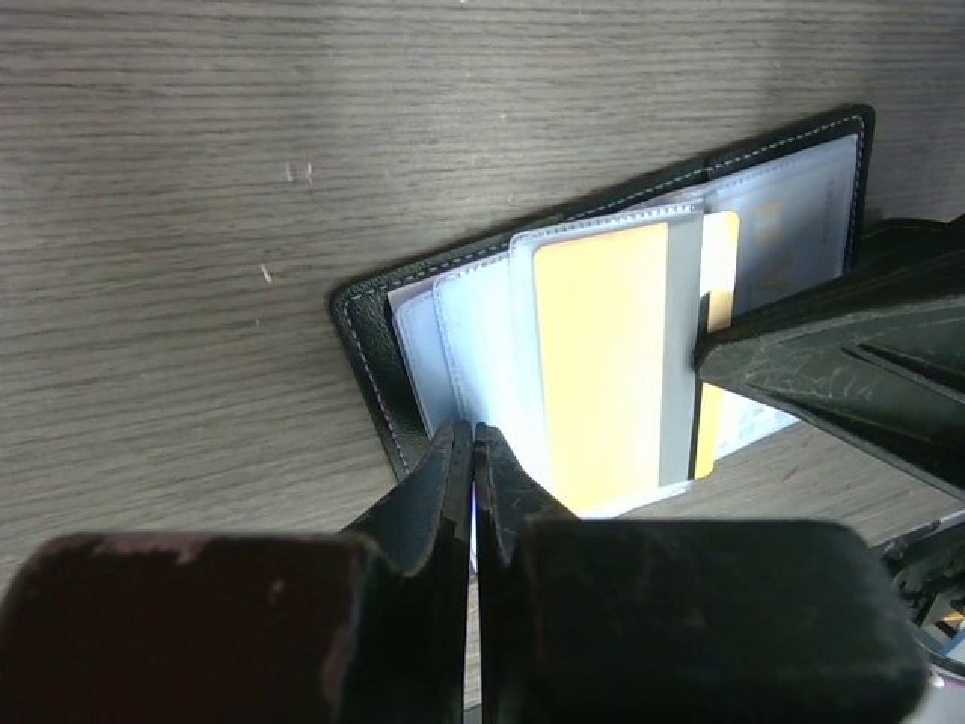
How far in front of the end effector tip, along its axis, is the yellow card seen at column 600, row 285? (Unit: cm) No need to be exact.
3 cm
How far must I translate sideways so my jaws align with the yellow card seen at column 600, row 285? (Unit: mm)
right: 32 mm
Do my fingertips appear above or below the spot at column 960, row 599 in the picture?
above
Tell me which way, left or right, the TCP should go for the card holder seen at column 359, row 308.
left
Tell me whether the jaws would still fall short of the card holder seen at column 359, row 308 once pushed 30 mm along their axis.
nope
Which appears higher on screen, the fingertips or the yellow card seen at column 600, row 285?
the yellow card seen at column 600, row 285
